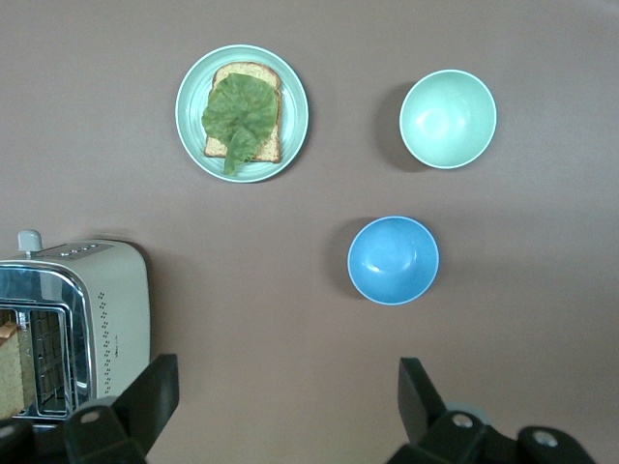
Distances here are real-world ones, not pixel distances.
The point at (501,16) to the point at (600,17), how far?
14.2 cm
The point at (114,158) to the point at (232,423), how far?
49.6 cm
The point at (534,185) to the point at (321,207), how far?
33.7 cm
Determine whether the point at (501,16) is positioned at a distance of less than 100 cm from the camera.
yes
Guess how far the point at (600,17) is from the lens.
54.9 cm
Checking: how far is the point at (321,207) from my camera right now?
60.2 cm
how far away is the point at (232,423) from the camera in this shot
66.3 cm
